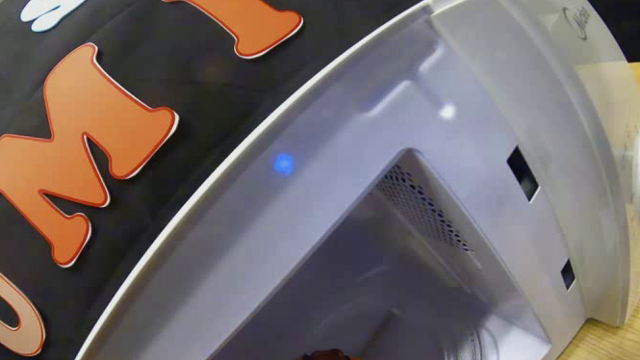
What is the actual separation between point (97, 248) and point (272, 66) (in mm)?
477

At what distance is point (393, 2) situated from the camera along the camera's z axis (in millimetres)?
562

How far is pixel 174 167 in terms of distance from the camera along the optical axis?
17.83 inches

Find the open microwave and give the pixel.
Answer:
(476,161)

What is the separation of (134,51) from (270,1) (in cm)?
26.9

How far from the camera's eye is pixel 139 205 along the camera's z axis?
440mm

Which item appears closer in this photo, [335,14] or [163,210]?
[163,210]

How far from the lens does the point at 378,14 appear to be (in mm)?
553

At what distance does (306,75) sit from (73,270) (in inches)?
22.75

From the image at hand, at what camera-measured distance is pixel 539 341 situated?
5.20 inches

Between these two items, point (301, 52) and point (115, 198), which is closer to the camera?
point (115, 198)

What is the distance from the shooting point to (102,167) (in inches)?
16.36

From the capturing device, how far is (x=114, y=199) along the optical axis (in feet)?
1.408

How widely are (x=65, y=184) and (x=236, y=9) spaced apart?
457 millimetres

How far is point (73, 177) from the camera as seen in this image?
39.1cm

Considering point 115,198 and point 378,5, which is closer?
point 115,198

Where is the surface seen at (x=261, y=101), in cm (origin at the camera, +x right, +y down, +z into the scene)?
(-9.7, -15.1, 49.2)

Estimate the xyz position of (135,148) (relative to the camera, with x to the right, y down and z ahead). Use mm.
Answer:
(-296, -68, 431)
